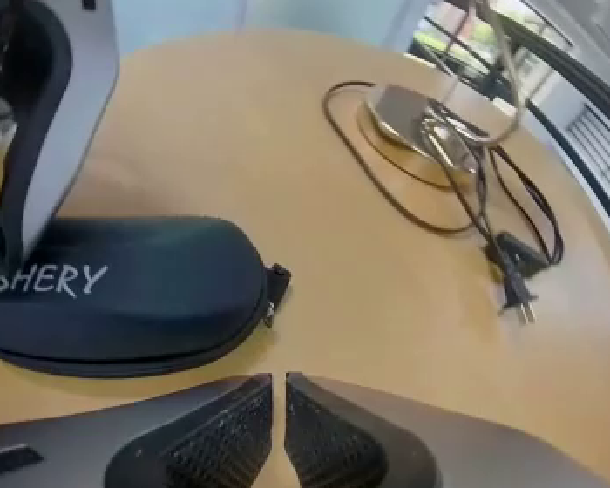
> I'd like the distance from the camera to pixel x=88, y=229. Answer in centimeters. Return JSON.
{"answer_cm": 8.6}
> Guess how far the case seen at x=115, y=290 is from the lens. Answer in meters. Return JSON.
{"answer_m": 0.076}
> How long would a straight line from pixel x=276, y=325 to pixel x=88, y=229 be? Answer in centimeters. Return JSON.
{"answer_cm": 10.3}
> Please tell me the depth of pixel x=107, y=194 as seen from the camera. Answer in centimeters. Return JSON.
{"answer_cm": 15.2}
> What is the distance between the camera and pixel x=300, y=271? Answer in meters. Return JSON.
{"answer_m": 0.161}
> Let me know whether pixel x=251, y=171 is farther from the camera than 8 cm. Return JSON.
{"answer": true}
